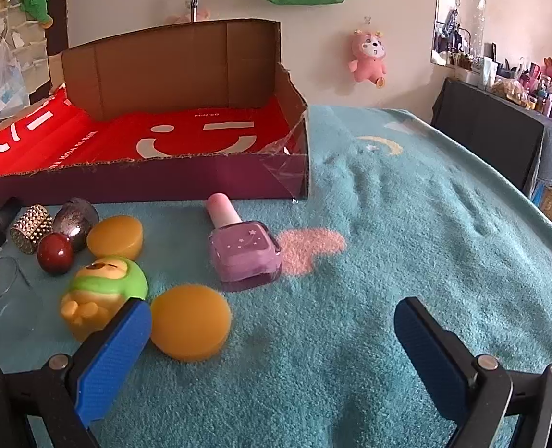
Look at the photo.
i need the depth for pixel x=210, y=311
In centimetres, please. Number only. 11.9
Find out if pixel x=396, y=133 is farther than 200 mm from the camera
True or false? true
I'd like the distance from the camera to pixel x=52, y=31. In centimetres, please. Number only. 81.5
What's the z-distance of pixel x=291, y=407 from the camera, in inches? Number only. 3.9
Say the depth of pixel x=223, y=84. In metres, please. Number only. 0.394
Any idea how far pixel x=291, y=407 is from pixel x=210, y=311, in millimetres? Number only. 53
